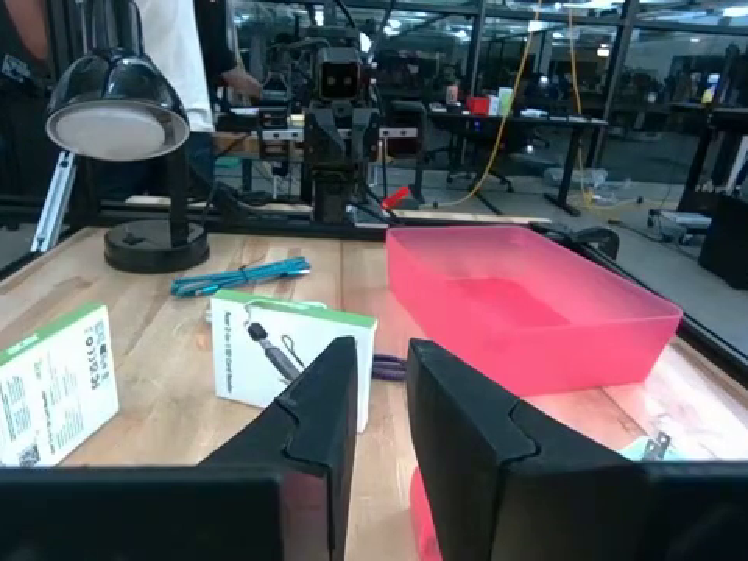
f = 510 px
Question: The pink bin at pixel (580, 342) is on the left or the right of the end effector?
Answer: right

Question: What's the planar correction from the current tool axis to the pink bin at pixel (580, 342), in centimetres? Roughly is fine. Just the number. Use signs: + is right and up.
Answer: 17, -13

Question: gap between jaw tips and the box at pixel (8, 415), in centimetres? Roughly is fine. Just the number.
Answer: 25

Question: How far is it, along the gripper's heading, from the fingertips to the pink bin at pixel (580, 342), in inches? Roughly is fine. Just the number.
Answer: 10

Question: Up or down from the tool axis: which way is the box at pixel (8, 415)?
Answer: down

